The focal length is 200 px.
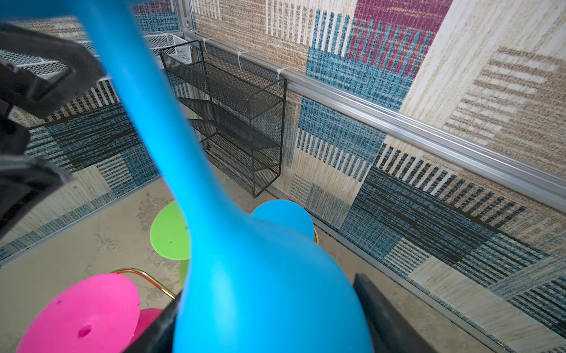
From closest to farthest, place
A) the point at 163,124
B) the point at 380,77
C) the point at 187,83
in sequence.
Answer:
the point at 163,124, the point at 380,77, the point at 187,83

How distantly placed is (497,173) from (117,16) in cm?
43.6

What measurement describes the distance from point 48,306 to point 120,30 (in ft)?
0.755

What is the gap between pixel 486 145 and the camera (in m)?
0.334

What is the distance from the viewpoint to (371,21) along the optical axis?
1.113 feet

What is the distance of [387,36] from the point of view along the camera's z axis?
337 mm

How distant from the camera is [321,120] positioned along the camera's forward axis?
507 mm

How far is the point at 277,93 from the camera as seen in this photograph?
19.07 inches

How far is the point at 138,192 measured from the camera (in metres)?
0.657

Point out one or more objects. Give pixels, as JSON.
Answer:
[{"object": "blue wine glass", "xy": [259, 276]}]

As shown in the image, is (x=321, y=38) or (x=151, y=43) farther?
(x=151, y=43)

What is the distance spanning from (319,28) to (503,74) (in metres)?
0.296

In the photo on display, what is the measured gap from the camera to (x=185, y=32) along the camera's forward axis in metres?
0.592

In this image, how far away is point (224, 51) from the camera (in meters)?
0.529

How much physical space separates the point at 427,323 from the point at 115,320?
622 millimetres

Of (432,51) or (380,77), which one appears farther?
(380,77)

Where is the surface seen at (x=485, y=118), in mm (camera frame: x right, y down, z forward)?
(314, -85, 318)

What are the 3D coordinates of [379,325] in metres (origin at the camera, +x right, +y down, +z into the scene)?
(0.034, 0.050, 0.073)
